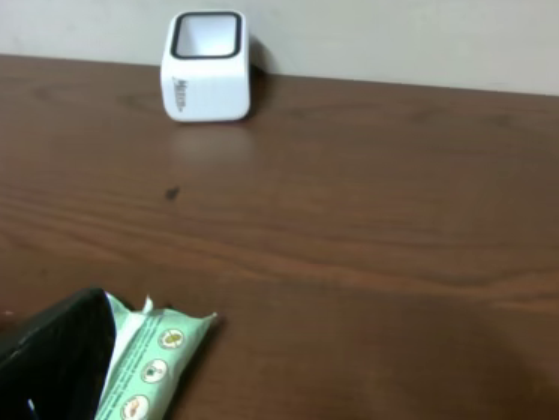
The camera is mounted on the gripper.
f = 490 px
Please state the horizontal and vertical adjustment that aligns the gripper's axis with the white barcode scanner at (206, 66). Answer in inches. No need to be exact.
left: 6 inches, down: 2 inches
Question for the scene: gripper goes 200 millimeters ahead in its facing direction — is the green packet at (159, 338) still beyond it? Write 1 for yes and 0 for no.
0
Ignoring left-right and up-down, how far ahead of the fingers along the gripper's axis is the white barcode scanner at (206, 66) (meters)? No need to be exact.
approx. 0.40 meters
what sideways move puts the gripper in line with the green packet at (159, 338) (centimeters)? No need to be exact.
left: 10 centimeters
